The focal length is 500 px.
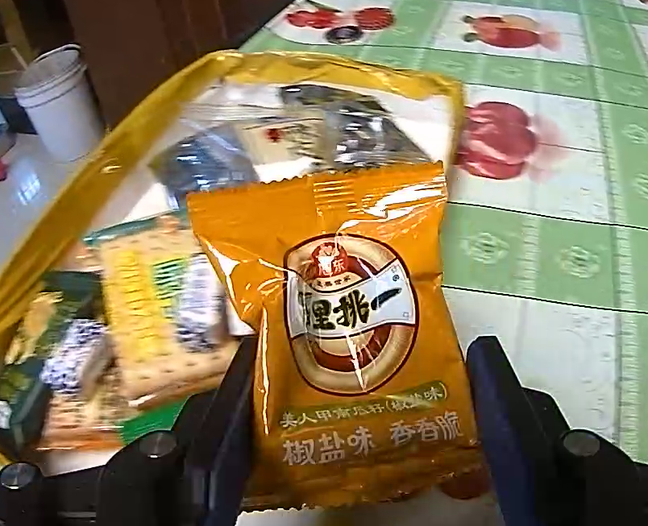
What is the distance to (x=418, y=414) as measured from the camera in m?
0.103

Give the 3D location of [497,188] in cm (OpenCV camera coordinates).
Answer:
(9.8, -4.2, 26.9)

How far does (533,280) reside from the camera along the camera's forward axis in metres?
0.224

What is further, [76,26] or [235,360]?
[76,26]

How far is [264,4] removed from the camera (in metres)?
1.356

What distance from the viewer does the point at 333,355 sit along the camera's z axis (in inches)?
4.25

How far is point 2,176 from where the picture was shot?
5.867 feet

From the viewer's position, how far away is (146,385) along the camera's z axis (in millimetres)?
170

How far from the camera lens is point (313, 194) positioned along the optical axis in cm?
12.0

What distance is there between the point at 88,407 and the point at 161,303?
0.183ft

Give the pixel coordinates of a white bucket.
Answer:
(59,101)

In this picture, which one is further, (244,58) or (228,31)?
(228,31)

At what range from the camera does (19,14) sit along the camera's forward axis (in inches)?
60.56

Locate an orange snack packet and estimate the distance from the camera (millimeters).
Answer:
(343, 311), 111 millimeters

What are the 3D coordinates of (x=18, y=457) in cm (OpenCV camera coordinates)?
(-13.1, 8.4, 17.1)

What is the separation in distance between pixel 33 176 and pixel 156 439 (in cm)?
208.5

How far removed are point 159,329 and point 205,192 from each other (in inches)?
3.48

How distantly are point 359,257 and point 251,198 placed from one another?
0.029 m

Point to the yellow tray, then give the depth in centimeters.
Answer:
[311,69], 32.1 centimeters

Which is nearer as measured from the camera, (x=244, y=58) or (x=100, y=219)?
(x=100, y=219)
